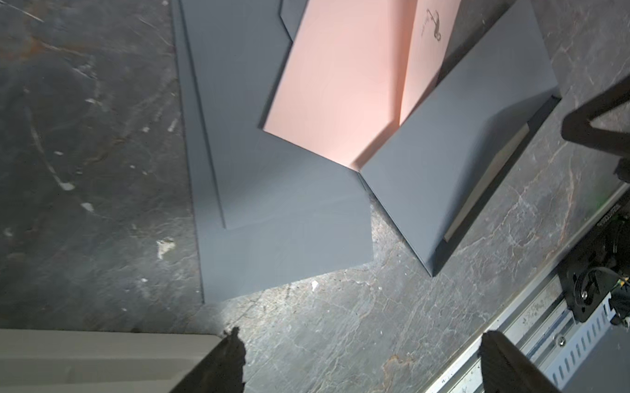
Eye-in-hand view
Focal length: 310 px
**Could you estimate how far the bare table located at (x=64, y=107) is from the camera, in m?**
0.167 meters

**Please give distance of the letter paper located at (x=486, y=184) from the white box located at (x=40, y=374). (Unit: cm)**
29.0 centimeters

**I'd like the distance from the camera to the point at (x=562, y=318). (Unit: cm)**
30.0 centimeters

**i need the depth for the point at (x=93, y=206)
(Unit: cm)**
17.4 centimeters

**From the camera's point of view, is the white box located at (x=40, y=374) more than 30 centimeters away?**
No

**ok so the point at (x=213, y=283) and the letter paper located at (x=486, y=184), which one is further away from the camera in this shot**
The letter paper located at (x=486, y=184)

